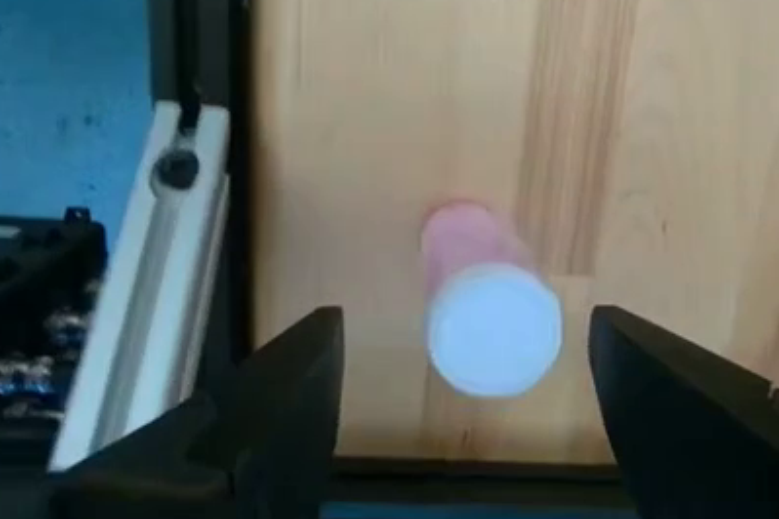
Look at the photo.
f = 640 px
Estimate the distance between the camera and the white cap at (x=487, y=317). Reply in plain English.
Answer: Roughly 11.5 centimeters.
Alignment to the white cap at (x=487, y=317), two components please: lateral and vertical. Reply in plain English.
Answer: Move the gripper 0.2 centimeters to the right and 0.1 centimeters up.
